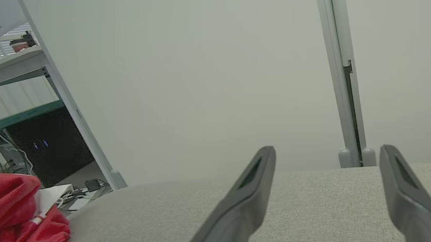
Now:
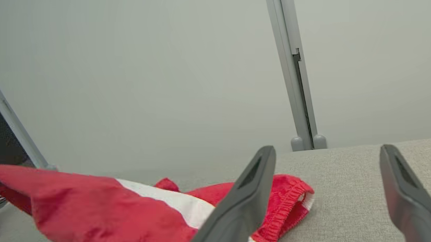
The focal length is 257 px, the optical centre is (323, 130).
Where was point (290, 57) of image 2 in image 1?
[341, 68]
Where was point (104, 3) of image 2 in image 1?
[166, 21]
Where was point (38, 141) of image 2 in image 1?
[104, 147]
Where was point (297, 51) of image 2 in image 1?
[348, 63]
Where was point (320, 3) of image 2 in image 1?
[373, 13]
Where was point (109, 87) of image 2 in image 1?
[169, 98]
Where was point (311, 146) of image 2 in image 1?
[360, 158]
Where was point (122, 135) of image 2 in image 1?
[179, 143]
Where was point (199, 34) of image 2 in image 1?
[252, 48]
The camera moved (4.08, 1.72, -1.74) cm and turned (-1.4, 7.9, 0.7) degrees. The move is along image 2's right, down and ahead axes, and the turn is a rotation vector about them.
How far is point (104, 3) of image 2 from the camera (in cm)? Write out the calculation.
In image 1: (166, 21)
Lens distortion: too large to triangulate
Estimated depth ≈ 67.4 cm
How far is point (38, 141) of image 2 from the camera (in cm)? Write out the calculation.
In image 1: (104, 147)
Lens distortion: too large to triangulate
Estimated depth ≈ 87.9 cm
